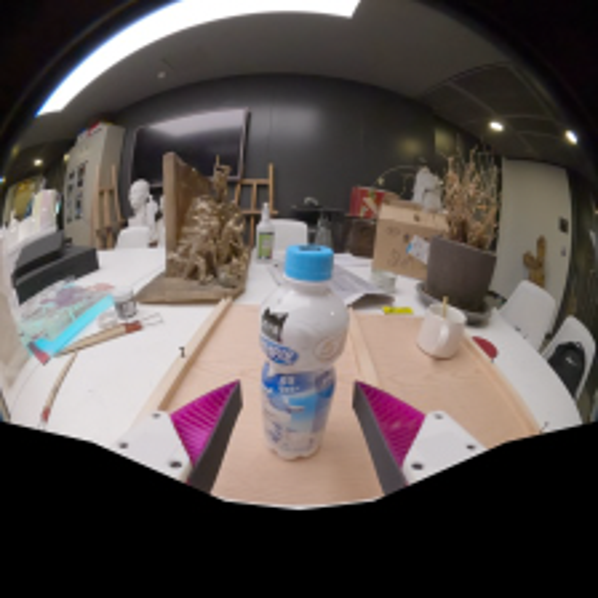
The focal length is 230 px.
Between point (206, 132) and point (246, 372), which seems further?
point (206, 132)

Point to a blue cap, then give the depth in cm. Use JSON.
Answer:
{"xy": [308, 265], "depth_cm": 13.9}

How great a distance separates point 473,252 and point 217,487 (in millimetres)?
673

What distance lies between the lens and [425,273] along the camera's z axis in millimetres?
841

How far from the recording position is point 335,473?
18.5 cm

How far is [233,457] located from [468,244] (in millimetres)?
705

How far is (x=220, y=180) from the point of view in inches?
26.07

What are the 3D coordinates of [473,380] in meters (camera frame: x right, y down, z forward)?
(0.310, 0.148, 0.309)

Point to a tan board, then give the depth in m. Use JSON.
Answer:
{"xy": [401, 375], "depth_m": 0.337}

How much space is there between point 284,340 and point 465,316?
0.56 metres

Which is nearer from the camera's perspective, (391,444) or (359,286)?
(391,444)

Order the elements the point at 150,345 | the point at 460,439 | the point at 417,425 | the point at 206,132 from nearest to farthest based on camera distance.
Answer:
1. the point at 460,439
2. the point at 417,425
3. the point at 150,345
4. the point at 206,132

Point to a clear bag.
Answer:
(68, 316)

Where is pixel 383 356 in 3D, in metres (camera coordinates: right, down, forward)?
(0.145, 0.103, 0.383)

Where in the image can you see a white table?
[108,375]

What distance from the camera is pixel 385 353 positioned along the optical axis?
39.1 cm

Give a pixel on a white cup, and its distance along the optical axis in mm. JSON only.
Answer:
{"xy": [441, 332], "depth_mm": 339}

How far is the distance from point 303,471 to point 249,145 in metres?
2.72

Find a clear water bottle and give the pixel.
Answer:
[300,348]

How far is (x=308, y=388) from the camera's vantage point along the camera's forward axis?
0.16m

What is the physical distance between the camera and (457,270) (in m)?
0.50

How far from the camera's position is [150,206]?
79.25 inches

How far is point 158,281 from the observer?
0.55 metres
